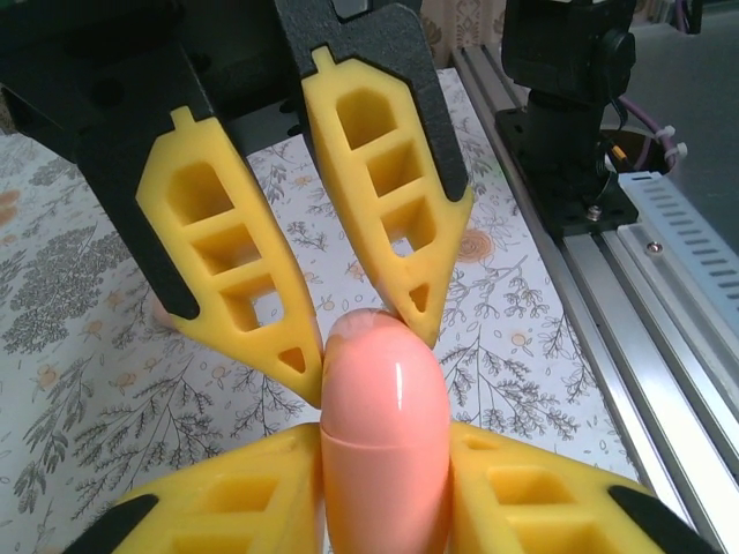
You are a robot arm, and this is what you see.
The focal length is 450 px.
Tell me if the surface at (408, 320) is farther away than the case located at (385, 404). Yes
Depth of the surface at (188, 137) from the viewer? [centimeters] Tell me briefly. I'd estimate 8.1 centimetres.
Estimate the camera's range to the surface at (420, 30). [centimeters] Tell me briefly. The camera is 8.7 centimetres from the surface at (420, 30).
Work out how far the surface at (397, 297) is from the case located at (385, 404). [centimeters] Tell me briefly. roughly 3.4 centimetres
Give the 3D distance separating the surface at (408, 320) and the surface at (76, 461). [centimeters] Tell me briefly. approx 27.9 centimetres
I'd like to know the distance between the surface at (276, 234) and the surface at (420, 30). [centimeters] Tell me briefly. Around 4.9 centimetres.
